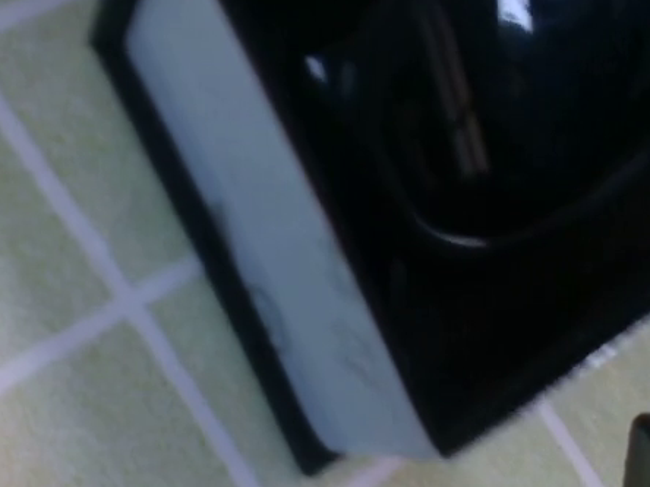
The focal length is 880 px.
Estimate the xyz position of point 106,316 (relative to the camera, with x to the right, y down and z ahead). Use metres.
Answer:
(-0.032, 0.011, 0.133)

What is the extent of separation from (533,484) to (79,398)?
78 mm

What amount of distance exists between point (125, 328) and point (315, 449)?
35 millimetres

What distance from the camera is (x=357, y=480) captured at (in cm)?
14.1

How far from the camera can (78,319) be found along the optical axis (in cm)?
13.1

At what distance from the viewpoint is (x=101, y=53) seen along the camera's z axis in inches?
5.57

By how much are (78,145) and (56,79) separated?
0.035 ft

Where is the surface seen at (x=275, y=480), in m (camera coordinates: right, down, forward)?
(-0.008, 0.037, 0.136)

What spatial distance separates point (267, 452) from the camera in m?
0.14

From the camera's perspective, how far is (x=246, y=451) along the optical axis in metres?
0.14

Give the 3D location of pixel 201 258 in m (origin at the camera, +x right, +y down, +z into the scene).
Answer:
(-0.019, 0.002, 0.140)

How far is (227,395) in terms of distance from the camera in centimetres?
13.7

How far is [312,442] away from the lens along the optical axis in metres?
0.14

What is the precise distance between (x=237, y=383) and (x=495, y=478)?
49mm

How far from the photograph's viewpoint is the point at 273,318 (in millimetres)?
136

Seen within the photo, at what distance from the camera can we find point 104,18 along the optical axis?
0.463ft
